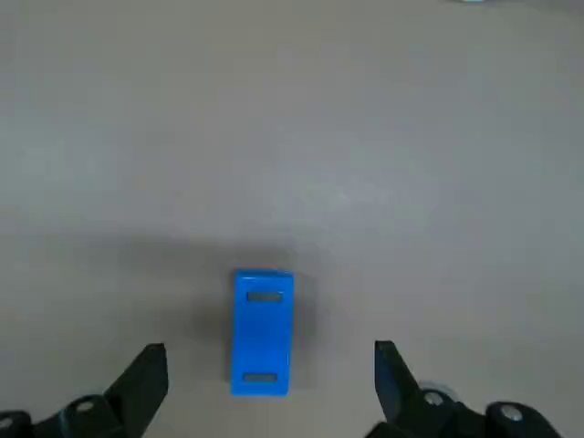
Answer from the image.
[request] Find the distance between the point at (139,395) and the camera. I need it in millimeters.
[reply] 113
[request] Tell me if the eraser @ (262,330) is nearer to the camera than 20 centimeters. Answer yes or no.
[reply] no
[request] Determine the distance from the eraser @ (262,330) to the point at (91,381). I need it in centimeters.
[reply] 18.0
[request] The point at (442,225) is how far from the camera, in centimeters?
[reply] 34.4
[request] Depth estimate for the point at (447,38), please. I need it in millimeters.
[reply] 343
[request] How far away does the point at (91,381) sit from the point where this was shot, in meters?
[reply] 0.340
